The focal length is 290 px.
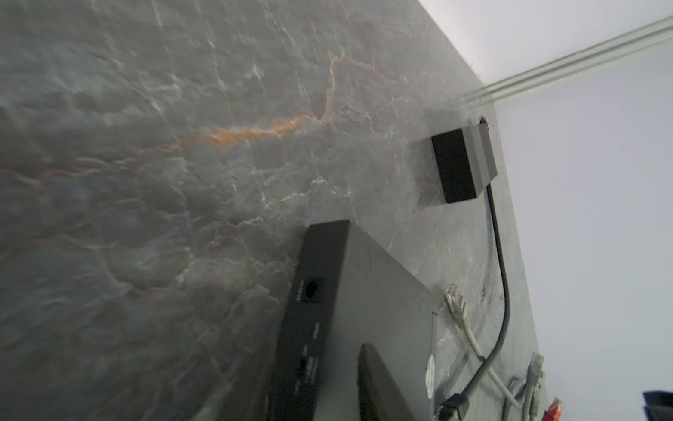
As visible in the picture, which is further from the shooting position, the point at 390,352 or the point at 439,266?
the point at 439,266

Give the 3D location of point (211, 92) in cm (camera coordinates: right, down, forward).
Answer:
(-4.8, -4.2, 10.6)

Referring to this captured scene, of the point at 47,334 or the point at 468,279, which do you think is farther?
the point at 468,279

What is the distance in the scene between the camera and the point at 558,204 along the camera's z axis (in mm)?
662

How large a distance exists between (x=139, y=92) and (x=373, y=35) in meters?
0.19

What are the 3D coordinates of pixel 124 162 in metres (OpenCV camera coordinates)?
(-0.063, -0.013, 0.080)

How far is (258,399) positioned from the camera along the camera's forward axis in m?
0.08

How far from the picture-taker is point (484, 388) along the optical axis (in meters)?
0.32

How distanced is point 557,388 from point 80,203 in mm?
874

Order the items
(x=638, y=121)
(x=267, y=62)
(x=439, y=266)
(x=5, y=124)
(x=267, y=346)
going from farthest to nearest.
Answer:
(x=638, y=121)
(x=439, y=266)
(x=267, y=62)
(x=267, y=346)
(x=5, y=124)

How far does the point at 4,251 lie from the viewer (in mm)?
59

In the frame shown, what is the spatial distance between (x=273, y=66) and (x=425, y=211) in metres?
0.18

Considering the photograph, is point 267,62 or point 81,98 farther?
point 267,62

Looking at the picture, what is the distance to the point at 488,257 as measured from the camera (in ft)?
1.36

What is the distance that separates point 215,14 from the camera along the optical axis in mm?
112

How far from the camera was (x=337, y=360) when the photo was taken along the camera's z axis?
0.11 meters

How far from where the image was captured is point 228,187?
4.24 inches

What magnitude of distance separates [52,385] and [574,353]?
0.84m

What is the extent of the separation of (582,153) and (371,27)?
25.01 inches

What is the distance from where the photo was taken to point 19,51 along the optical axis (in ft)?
0.21

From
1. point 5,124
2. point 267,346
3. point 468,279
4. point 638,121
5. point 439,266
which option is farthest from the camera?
point 638,121

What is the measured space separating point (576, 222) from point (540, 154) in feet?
0.49

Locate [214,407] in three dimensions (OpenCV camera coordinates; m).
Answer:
(-0.040, 0.060, 0.094)
